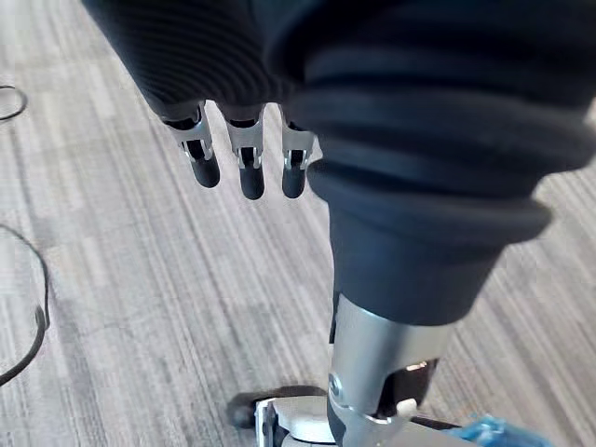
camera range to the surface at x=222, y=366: 20.6 inches.
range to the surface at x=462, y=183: 1.9 inches.
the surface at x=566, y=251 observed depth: 31.2 inches.
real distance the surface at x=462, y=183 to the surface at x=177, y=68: 2.8 inches.
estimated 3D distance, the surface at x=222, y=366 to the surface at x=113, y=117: 24.0 inches.
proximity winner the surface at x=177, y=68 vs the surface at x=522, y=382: The surface at x=177, y=68.
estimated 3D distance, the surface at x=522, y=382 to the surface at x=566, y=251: 16.5 inches.
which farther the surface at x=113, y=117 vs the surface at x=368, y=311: The surface at x=113, y=117.
